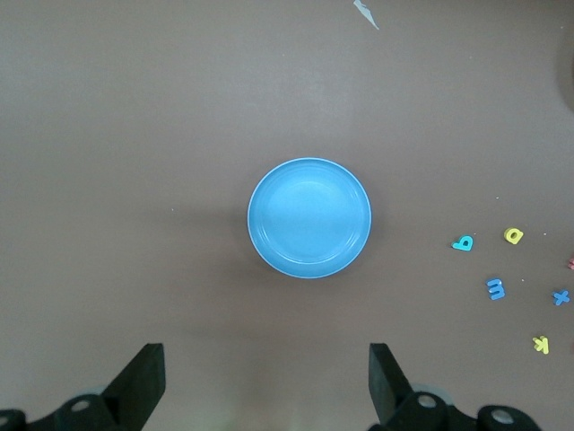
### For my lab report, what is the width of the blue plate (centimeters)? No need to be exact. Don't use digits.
twenty centimetres

